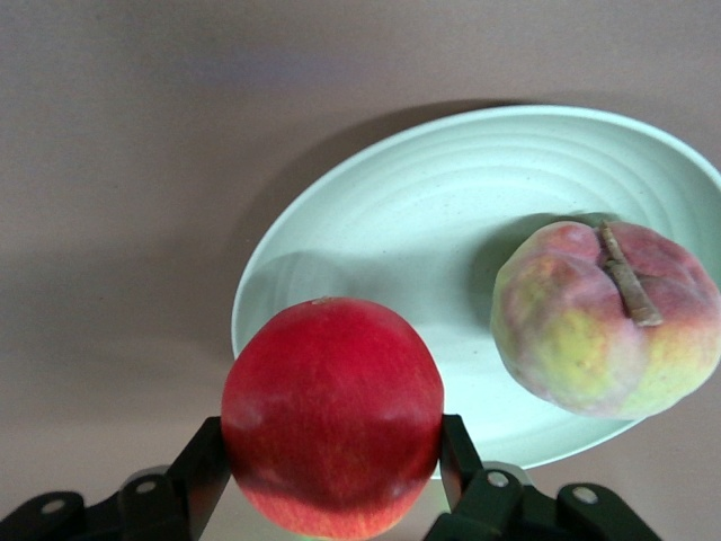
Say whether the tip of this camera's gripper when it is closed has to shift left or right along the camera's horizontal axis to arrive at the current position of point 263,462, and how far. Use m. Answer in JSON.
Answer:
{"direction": "left", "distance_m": 0.018}

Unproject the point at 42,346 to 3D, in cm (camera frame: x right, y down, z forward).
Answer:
(-16.7, 3.9, 22.4)

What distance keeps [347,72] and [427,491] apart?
299 millimetres

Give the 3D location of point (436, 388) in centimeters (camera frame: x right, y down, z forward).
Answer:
(2.4, 3.9, 14.5)

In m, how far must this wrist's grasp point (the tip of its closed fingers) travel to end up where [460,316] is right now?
0.08

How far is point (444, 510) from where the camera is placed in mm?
345

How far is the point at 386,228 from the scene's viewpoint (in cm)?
17.9

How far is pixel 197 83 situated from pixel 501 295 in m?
0.13

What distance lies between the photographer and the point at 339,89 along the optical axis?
152 mm

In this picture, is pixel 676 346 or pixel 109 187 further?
pixel 109 187

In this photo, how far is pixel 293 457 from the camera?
0.403 feet

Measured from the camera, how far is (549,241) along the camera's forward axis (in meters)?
0.15

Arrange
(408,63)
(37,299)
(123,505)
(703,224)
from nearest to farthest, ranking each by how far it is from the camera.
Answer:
(123,505) < (408,63) < (703,224) < (37,299)

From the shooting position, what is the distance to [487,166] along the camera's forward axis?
6.38 inches

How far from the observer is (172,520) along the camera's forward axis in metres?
0.09

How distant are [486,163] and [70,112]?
151mm

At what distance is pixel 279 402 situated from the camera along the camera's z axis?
12.6 centimetres

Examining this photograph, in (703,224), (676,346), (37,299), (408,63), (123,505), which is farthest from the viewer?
(37,299)

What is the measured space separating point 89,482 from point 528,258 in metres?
0.33

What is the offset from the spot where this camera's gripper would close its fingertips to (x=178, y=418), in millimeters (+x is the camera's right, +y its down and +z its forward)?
(-101, 29, 99)

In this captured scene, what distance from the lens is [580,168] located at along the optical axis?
162 millimetres

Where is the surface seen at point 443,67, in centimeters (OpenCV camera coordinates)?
(2.7, -7.0, 14.8)

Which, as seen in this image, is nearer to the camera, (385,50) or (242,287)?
(385,50)

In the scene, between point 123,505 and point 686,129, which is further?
point 686,129

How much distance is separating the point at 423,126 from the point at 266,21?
0.199ft

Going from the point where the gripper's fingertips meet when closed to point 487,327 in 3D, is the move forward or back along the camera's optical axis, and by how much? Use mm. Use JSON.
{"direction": "forward", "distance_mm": 50}

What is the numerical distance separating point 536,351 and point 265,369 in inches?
3.43
